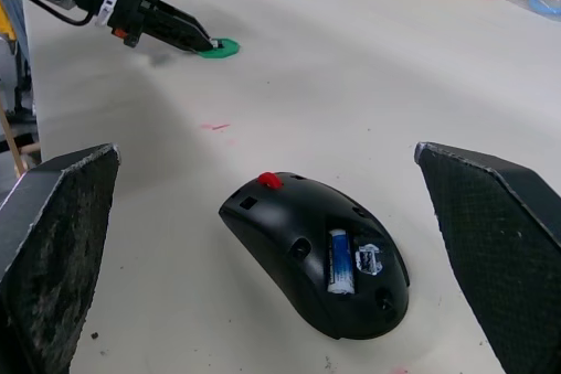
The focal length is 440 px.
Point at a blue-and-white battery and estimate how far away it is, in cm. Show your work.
Location: (339, 260)
Edge pixels: (341, 230), (341, 294)
Apparent span = 294 - 230 = 64 px
True span: about 3.0 cm
Depth = focal length * true span / apparent span = 440 * 3.0 / 64 = 20.6 cm
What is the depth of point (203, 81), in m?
0.412
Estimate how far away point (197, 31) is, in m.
0.456
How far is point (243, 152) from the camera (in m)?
0.313
